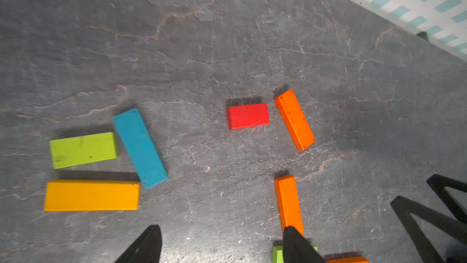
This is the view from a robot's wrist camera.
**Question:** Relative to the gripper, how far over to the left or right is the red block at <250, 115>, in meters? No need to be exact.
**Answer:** right: 0.04

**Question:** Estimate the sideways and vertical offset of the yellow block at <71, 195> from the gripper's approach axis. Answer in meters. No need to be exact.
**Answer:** left: 0.16, down: 0.05

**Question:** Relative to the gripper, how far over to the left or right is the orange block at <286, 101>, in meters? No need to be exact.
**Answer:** right: 0.10

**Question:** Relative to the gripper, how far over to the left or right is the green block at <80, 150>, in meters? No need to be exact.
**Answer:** left: 0.15

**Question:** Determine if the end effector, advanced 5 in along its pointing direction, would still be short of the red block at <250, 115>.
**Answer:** Yes.

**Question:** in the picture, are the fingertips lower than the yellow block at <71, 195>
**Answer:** Yes.

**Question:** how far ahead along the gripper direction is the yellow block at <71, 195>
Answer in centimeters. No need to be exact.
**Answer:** 8

